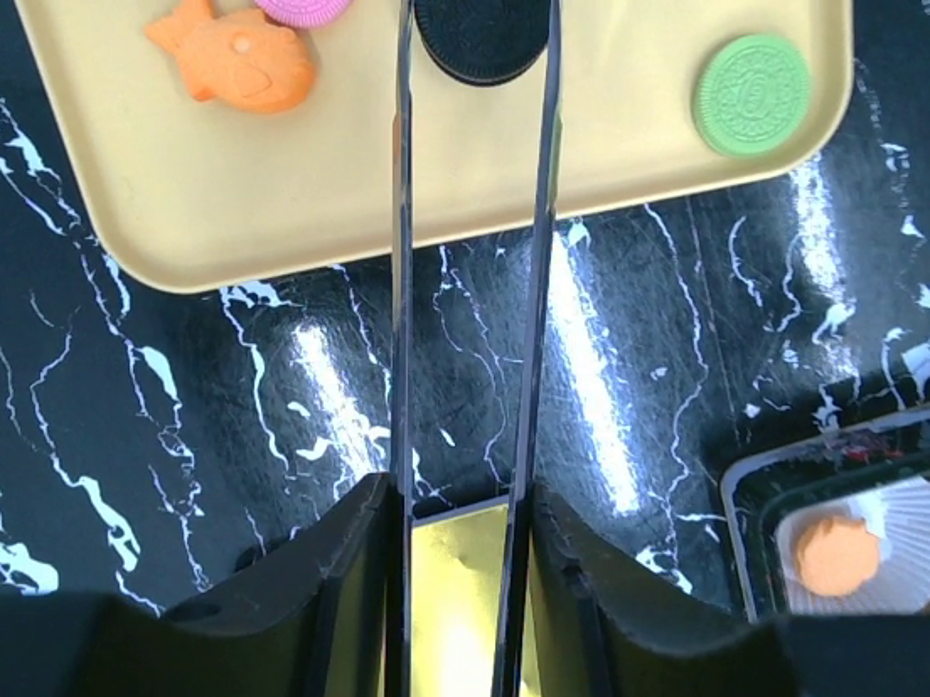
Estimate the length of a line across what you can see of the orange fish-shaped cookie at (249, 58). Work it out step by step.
Real span ~ 6.5 cm
Edge pixels: (146, 33), (314, 75)
Apparent span = sqrt((314 - 146)**2 + (75 - 33)**2) = 173 px
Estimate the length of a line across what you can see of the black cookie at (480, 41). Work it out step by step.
Real span ~ 3.5 cm
Edge pixels: (422, 41), (546, 41)
Apparent span = 546 - 422 = 124 px
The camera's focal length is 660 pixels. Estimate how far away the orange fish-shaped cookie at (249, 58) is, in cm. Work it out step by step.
Depth = focal length * real span / apparent span = 660 * 6.5 / 173 = 24.8 cm
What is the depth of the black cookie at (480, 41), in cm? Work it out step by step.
Depth = focal length * real span / apparent span = 660 * 3.5 / 124 = 18.6 cm
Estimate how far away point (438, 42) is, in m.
0.18
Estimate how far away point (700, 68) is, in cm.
26.2
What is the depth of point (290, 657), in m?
0.06
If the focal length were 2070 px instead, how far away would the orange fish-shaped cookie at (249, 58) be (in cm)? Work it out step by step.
Depth = focal length * real span / apparent span = 2070 * 6.5 / 173 = 77.8 cm
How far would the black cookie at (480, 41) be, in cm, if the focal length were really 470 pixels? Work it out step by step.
Depth = focal length * real span / apparent span = 470 * 3.5 / 124 = 13.3 cm
